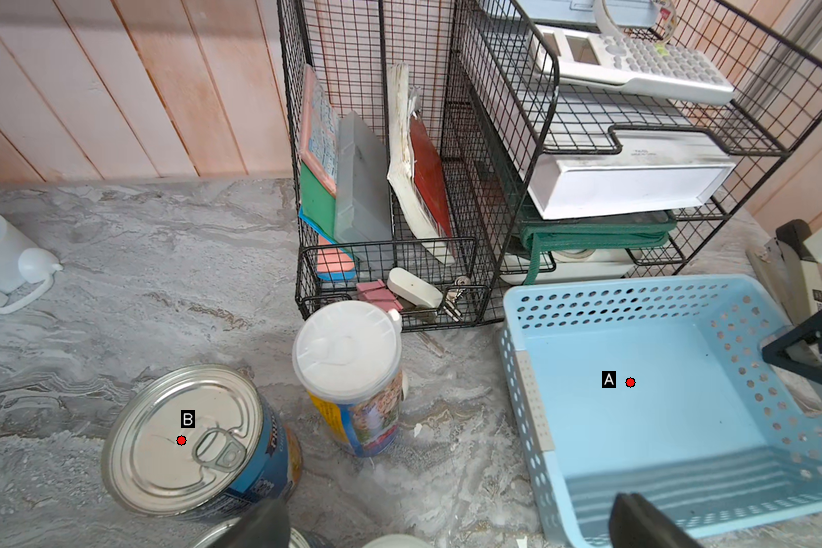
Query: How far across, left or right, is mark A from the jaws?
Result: Just about 20.2 cm right.
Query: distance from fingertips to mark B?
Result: Around 20.2 cm, I'd say.
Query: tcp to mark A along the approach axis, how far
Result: 24.7 cm more.
